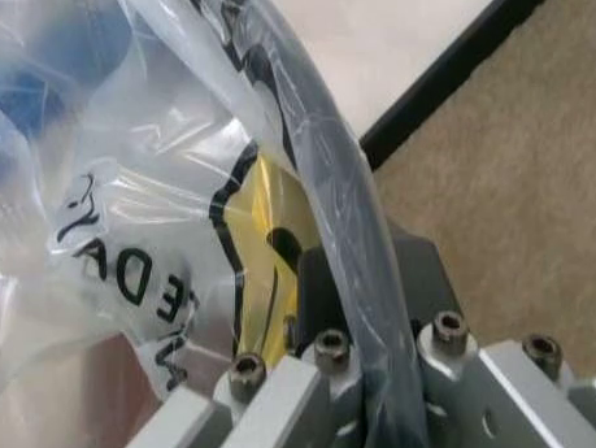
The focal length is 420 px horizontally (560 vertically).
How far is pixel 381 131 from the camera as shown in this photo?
54.7 centimetres

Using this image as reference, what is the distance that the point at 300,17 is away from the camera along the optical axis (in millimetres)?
441

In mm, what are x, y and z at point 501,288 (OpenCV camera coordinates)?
(213, 51, 431)

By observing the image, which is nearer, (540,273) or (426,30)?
(540,273)

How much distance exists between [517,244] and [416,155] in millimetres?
161

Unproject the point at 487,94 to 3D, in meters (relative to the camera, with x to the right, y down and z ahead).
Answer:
(0.233, -0.119, 0.508)

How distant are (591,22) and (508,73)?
0.090m

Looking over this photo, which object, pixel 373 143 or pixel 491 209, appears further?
pixel 373 143

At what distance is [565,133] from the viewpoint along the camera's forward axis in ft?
1.431

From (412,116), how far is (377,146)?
2.09 inches

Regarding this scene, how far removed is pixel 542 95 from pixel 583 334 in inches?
8.12

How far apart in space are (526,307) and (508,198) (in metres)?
0.095

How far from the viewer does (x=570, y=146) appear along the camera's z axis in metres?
0.430

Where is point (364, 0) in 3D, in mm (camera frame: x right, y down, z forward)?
(71, -178, 446)

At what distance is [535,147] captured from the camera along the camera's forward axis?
453 mm

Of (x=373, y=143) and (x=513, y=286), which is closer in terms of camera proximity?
(x=513, y=286)

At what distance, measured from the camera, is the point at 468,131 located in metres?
0.511

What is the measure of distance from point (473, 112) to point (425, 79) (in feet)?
0.217

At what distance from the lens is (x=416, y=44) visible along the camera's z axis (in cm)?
49.2

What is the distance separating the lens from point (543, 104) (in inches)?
18.11

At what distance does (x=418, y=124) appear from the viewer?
0.552 m
